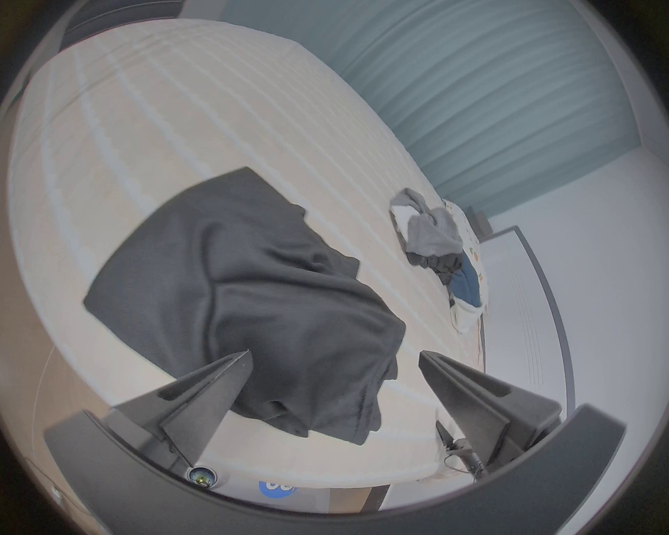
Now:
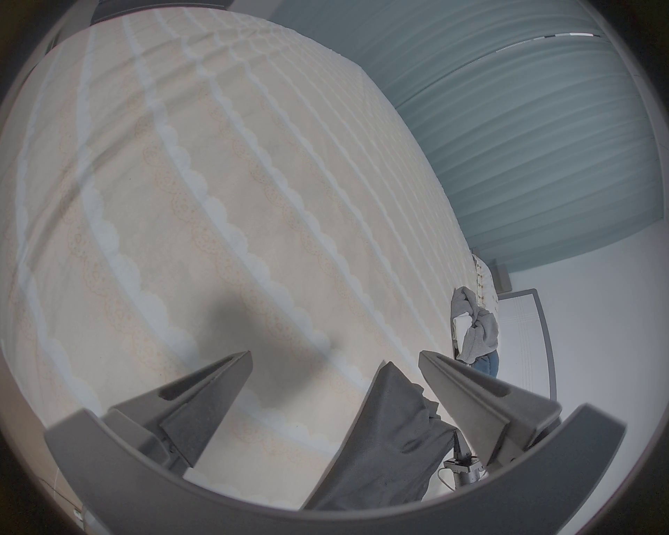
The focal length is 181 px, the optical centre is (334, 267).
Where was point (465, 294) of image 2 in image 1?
[409, 195]
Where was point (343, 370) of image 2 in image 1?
[189, 158]
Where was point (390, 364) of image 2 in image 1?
[245, 165]
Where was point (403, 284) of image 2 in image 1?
[291, 141]
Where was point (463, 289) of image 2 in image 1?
[406, 191]
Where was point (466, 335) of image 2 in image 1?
[409, 222]
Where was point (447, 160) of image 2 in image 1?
[399, 112]
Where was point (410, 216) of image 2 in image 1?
[318, 116]
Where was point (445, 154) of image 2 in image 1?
[396, 107]
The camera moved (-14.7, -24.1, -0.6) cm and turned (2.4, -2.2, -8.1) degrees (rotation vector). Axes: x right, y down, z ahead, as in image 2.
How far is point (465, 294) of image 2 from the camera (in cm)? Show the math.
In image 1: (409, 195)
Lens distortion: too large to triangulate
Depth by eye ≈ 48.8 cm
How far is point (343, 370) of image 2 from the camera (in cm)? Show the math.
In image 1: (189, 158)
Lens distortion: too large to triangulate
Depth by eye ≈ 16.7 cm
